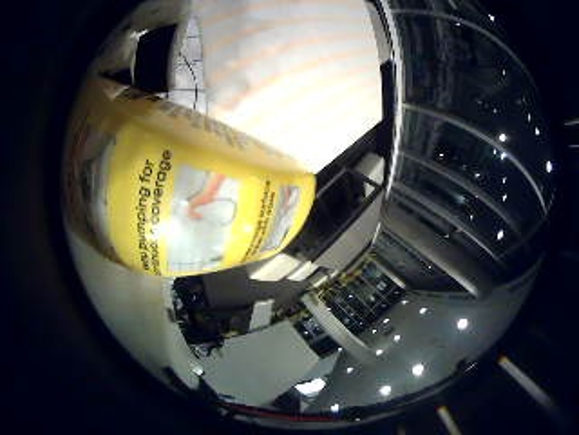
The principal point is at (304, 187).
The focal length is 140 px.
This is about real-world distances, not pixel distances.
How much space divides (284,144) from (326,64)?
0.28 m

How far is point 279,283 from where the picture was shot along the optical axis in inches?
82.56

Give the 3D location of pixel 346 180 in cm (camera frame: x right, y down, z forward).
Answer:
(53.8, 1.0, 190.9)

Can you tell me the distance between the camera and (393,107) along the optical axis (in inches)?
65.04

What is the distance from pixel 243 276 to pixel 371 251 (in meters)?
3.83

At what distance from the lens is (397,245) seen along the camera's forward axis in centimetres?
297.2

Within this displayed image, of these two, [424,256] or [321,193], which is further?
[424,256]

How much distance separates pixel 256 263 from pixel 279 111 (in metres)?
1.59

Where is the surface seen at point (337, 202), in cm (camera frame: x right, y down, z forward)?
(43.4, 33.9, 202.5)

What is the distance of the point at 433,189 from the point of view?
2.17 m

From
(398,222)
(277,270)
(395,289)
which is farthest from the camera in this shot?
(395,289)

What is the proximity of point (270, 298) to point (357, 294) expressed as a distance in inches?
119.54

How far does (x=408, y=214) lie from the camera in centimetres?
250.4

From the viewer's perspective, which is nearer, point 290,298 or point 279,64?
point 279,64

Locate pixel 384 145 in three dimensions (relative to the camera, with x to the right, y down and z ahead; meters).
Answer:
(1.316, -0.584, 2.155)

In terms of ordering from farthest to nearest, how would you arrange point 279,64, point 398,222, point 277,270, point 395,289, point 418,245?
point 395,289, point 398,222, point 418,245, point 277,270, point 279,64

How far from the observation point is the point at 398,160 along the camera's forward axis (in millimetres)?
2489

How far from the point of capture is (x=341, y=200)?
2058 millimetres

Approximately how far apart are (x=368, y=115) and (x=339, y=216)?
1963 mm

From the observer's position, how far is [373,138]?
1904mm

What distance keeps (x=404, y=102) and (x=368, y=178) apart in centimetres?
140.2

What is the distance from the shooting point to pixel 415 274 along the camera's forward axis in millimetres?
2635

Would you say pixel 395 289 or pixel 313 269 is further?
pixel 395 289
